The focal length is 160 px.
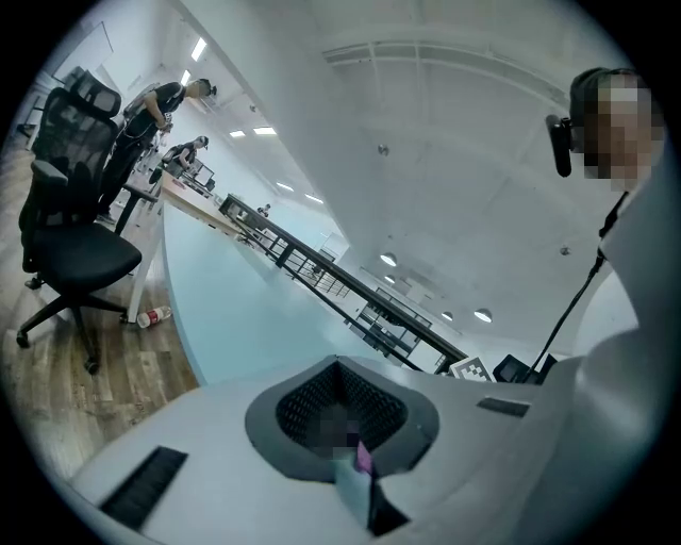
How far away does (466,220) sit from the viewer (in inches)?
108.31

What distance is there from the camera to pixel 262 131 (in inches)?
118.40

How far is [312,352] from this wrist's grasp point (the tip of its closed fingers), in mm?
367

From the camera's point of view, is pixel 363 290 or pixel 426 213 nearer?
pixel 363 290

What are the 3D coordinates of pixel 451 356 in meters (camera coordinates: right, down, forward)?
(0.660, 0.502, 0.768)

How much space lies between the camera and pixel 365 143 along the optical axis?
2714mm

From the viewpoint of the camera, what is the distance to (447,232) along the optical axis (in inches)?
131.09

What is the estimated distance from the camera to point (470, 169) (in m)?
1.92

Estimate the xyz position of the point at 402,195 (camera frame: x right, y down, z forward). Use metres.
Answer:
(1.432, -1.725, 3.310)

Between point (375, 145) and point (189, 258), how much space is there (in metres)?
3.51

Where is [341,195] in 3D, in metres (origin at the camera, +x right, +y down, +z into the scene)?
(0.034, -1.863, 3.718)

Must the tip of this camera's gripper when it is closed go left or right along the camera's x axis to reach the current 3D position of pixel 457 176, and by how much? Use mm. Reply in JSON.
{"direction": "right", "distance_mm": 2029}

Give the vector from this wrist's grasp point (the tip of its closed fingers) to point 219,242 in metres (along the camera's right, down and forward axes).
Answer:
(-0.616, -0.201, 0.589)

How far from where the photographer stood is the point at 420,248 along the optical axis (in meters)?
4.39

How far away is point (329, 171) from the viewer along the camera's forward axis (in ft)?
9.65

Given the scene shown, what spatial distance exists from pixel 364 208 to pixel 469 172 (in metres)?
2.78

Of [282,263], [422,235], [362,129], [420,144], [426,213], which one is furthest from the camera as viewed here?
[422,235]

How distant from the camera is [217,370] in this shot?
0.17 meters

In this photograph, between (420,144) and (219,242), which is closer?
(219,242)

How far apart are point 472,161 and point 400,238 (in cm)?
295.5

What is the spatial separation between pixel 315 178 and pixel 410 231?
2.79m

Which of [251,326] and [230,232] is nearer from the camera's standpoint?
[251,326]

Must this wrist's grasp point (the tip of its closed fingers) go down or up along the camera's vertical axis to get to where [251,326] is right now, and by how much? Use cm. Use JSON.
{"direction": "down", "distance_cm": 7.7}

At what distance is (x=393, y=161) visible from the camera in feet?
8.94

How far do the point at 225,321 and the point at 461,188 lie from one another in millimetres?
3555

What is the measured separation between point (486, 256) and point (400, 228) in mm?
2318

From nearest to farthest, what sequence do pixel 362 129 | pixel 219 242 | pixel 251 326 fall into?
pixel 251 326 < pixel 219 242 < pixel 362 129
